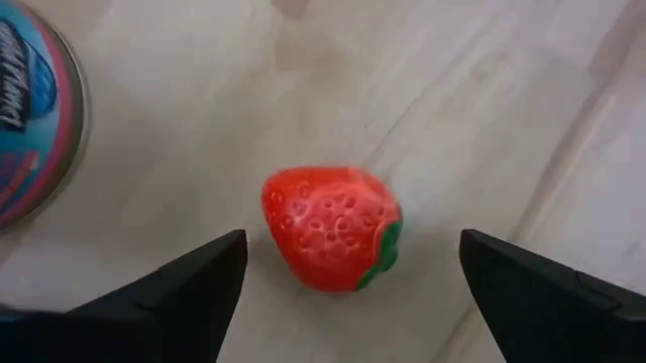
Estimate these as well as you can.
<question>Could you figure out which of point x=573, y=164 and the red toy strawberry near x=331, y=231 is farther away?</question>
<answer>point x=573, y=164</answer>
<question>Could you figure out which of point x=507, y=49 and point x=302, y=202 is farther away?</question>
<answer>point x=507, y=49</answer>
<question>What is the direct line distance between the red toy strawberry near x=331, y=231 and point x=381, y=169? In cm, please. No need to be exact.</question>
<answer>3 cm</answer>
